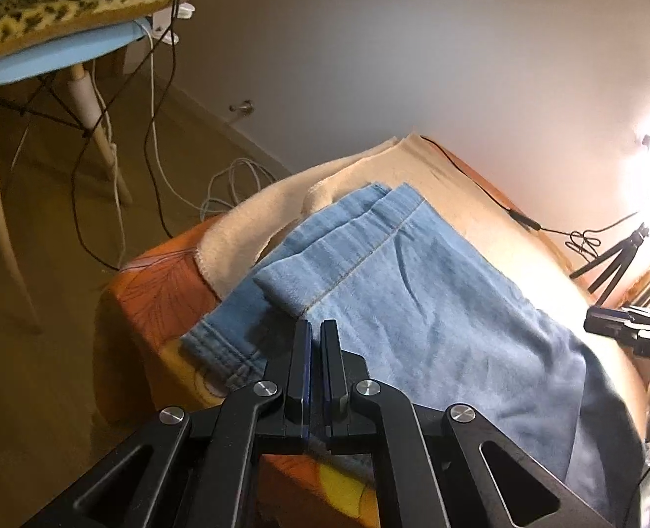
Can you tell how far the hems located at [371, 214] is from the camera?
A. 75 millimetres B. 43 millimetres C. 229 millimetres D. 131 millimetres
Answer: C.
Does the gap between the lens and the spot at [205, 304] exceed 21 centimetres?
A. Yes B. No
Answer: B.
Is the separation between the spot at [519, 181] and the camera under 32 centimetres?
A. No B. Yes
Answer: A.
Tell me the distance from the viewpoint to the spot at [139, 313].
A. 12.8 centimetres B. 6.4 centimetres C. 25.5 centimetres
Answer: A.
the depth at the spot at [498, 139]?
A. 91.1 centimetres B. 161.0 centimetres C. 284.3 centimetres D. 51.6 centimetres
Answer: D.
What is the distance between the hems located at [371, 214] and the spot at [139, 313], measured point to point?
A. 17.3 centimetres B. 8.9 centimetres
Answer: A.
